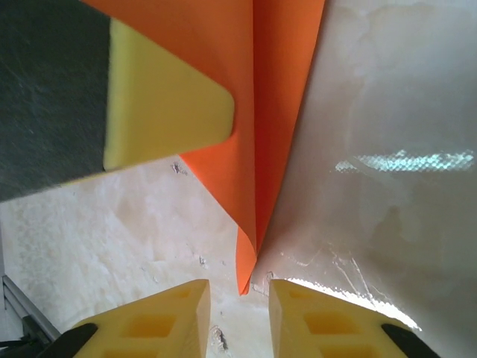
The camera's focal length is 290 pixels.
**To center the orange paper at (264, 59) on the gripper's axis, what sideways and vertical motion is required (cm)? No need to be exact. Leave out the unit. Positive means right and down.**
[1, -7]

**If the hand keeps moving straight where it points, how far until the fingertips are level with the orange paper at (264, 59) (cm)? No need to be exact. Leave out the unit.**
5

